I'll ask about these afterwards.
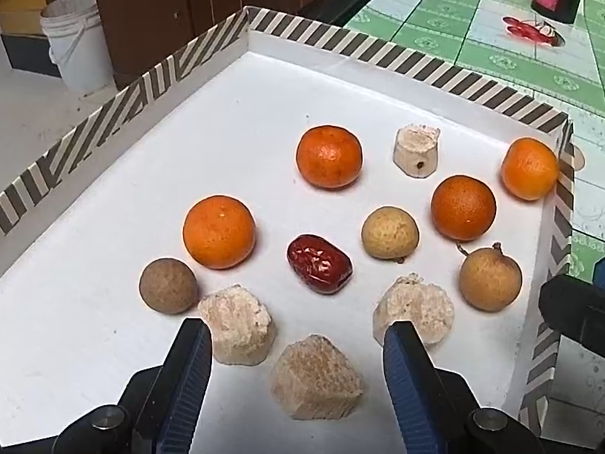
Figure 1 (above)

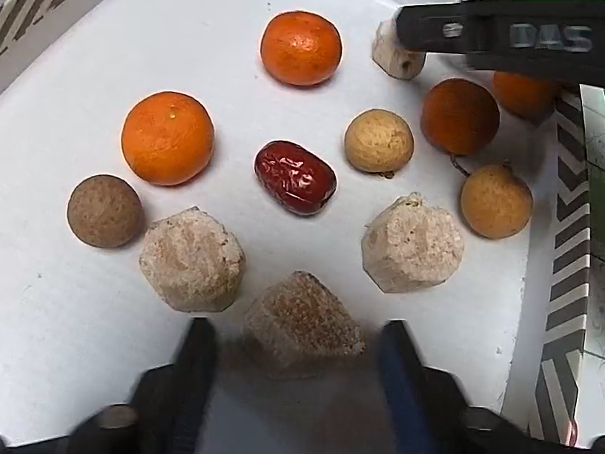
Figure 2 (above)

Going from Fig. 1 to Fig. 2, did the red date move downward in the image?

no

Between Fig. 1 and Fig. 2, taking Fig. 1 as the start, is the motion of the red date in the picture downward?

no

